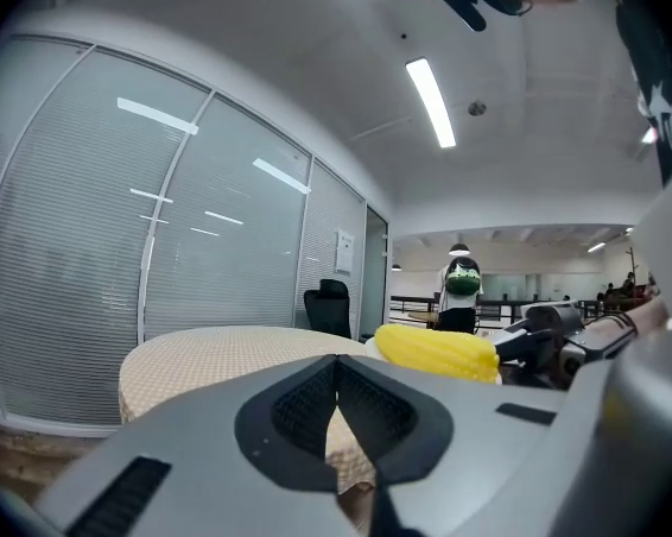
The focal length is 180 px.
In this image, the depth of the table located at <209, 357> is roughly 0.50 meters.
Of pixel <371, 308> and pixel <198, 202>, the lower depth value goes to pixel <198, 202>.
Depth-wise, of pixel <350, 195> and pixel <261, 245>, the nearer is pixel <261, 245>.
